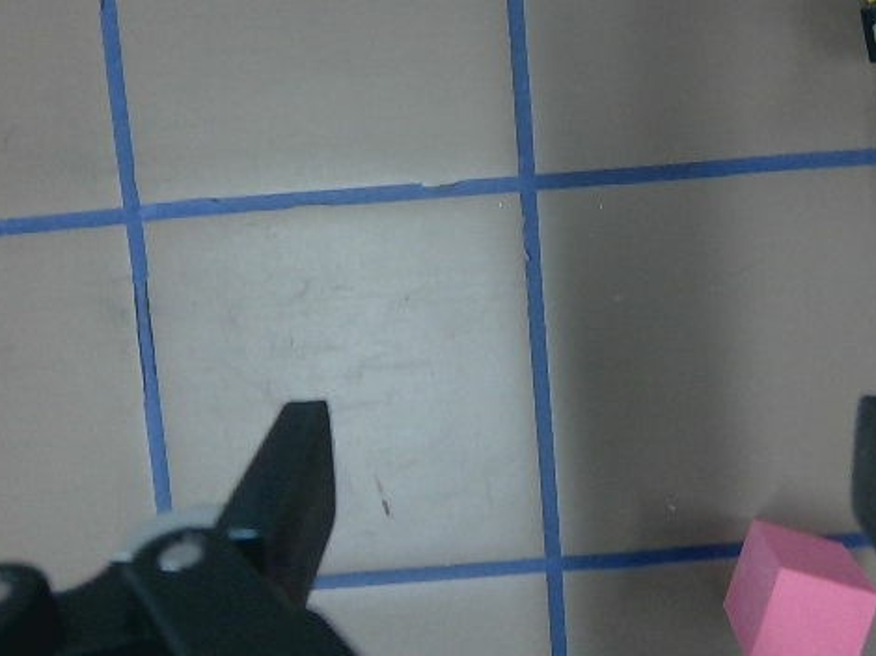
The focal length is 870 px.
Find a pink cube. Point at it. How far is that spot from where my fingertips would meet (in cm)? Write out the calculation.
Where the fingertips would meet: pixel (591, 417), depth ≈ 15.9 cm
Pink cube: pixel (802, 599), depth ≈ 48.2 cm
Ahead = object depth - fingertip depth = 48.2 - 15.9 = 32.3 cm
Right of the fingertips ≈ 14.0 cm
Down from the fingertips ≈ 18.0 cm
Straight-line distance = sqrt(ahead^2 + right^2 + down^2) = sqrt(32.3^2 + 14.0^2 + 18.0^2) = 39.5 cm
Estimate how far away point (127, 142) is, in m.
0.516
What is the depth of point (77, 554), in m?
0.539
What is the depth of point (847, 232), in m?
0.525
